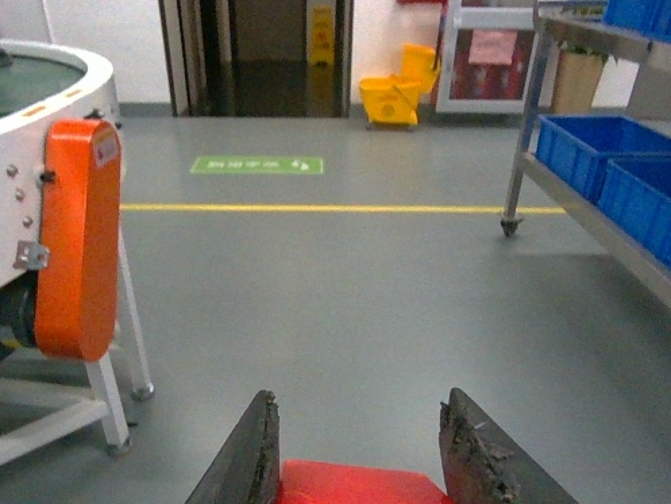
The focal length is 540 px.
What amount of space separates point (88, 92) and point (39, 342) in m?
0.523

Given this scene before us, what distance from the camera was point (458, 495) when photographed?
3.43 inches

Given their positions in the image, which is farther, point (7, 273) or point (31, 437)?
point (31, 437)

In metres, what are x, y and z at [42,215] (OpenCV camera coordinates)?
(-0.518, -0.064, 0.941)

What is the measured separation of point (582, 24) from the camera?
189.9 cm

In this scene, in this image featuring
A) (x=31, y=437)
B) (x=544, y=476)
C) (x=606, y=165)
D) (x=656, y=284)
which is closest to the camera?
(x=544, y=476)

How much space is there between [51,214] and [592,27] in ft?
5.662

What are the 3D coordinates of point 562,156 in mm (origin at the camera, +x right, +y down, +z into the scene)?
(809, -340, 2003)

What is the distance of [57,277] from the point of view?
93.4cm

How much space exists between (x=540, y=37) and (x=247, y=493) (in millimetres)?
2338

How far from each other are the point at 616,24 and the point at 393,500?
7.332 feet

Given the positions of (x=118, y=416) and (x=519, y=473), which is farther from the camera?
(x=118, y=416)

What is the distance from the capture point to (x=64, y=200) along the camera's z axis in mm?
939

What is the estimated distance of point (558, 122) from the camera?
7.050 feet

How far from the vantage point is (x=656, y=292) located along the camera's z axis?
1.425m

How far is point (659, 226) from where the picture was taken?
1.485 m

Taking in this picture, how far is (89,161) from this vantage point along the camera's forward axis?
3.091 feet

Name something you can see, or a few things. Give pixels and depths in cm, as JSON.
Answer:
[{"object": "steel shelf", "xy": [604, 222], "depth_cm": 168.5}]
